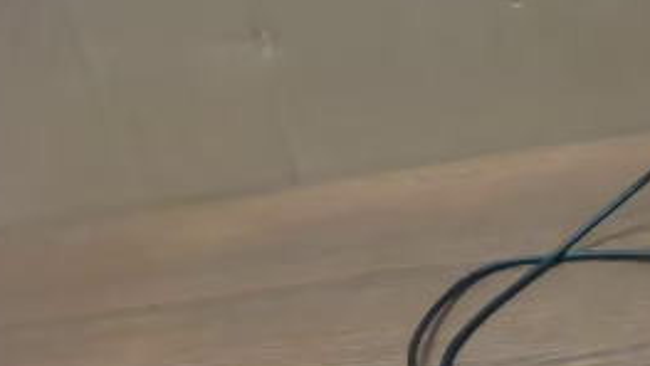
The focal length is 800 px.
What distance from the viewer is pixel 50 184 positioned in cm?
71.4

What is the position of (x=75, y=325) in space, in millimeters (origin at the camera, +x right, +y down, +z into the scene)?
(-163, 94, 544)

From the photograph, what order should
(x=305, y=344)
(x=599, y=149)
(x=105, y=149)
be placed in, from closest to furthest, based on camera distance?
(x=305, y=344) < (x=599, y=149) < (x=105, y=149)

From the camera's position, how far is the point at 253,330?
48.2cm

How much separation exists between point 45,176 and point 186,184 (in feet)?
0.411

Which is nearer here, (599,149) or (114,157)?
(599,149)

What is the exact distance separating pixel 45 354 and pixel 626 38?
45.4 centimetres

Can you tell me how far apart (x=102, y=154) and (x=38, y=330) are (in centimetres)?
18.7

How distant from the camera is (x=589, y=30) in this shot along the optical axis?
0.575 meters

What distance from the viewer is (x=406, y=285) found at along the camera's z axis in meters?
0.485

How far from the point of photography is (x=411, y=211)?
573 mm

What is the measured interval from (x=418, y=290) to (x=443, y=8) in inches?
8.92

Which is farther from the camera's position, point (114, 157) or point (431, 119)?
point (114, 157)

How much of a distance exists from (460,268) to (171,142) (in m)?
0.294

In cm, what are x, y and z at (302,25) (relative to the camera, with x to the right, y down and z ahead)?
(-1.5, -11.9, 61.6)

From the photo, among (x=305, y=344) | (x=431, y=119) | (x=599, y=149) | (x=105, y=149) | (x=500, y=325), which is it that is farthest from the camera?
(x=105, y=149)

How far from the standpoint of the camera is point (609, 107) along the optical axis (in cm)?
59.5

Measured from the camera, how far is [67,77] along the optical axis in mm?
670

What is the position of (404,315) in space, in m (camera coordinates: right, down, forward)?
(0.046, 0.076, 0.458)

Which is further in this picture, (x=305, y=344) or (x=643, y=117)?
(x=643, y=117)

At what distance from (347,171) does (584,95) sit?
0.197m

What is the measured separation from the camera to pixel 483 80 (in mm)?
606

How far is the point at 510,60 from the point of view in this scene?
59.6 cm
